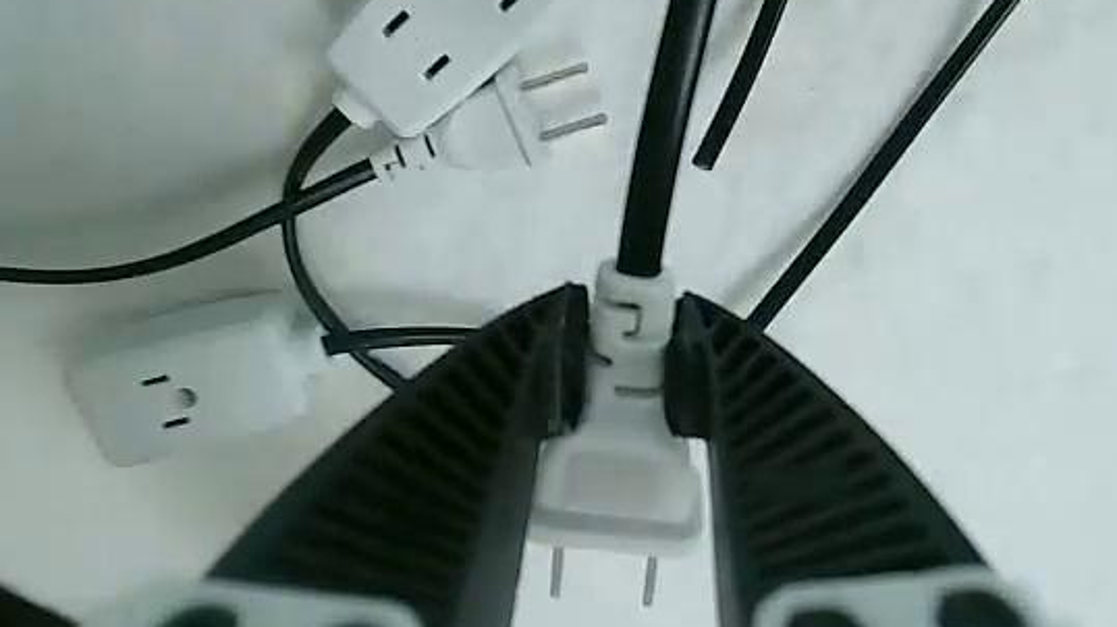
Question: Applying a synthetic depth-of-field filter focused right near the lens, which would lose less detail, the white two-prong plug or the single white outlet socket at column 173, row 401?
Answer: The white two-prong plug.

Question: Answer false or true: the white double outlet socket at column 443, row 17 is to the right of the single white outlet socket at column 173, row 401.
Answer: True.

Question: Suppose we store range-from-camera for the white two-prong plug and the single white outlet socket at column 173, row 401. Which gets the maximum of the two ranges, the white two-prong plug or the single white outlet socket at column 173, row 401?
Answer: The single white outlet socket.

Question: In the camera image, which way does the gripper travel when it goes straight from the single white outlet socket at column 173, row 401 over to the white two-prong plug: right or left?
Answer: Right.

